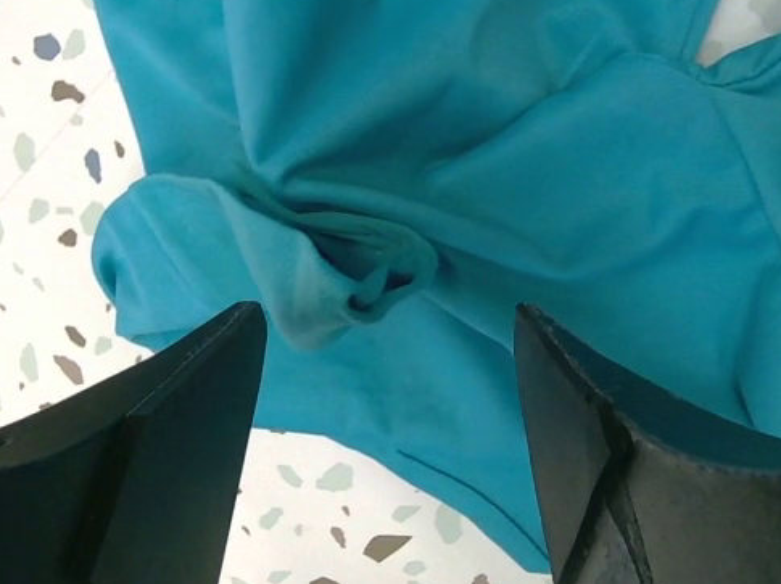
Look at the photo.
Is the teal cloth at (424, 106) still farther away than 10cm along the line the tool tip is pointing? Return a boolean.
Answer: false
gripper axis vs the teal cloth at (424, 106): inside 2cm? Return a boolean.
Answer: true
